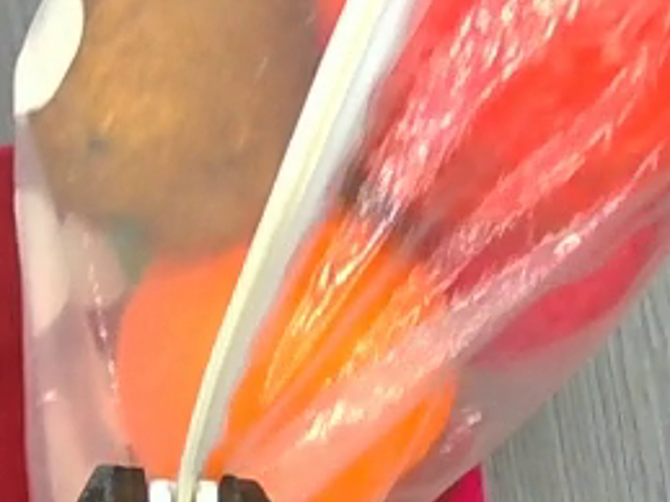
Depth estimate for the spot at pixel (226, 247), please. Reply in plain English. Measured from the camera, the spot at pixel (226, 247) is 16.4 cm away.
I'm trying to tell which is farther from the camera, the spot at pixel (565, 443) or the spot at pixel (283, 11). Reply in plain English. Between the spot at pixel (565, 443) and the spot at pixel (283, 11), the object deeper in the scene is the spot at pixel (565, 443).
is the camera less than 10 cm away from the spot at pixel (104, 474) no
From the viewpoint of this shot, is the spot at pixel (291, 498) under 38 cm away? yes
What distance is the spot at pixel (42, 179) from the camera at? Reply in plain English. From where the picture was taken, the spot at pixel (42, 179) is about 17.7 cm away.
